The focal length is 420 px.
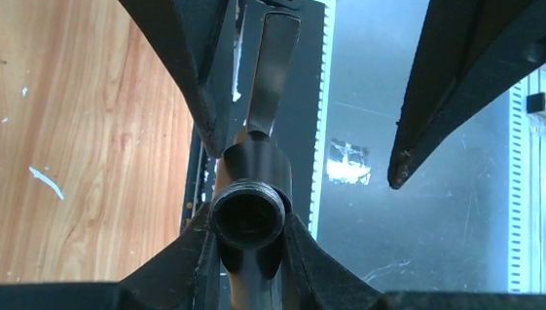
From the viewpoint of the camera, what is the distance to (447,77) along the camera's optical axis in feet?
0.36

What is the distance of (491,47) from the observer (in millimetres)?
91

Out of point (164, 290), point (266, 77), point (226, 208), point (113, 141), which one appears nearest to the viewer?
point (164, 290)

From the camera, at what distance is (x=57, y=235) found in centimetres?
31.1

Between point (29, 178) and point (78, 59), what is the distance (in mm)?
102

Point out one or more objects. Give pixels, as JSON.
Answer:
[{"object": "dark-grey water faucet", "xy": [250, 207]}]

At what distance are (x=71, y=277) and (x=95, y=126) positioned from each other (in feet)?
0.39

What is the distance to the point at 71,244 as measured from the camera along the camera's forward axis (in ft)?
1.04

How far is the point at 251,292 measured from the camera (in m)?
0.13

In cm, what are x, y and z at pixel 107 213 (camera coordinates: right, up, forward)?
(-13.4, -4.7, 33.2)

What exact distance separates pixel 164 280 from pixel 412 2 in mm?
558

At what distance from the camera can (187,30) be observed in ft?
0.34

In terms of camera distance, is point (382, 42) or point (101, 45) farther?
point (382, 42)

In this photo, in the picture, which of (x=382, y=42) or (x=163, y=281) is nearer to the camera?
(x=163, y=281)

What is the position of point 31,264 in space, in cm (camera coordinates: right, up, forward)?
(-17.9, -8.1, 30.0)

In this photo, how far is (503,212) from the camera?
606 mm

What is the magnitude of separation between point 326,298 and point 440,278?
50.4 cm

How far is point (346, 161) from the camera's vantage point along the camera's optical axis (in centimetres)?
46.5
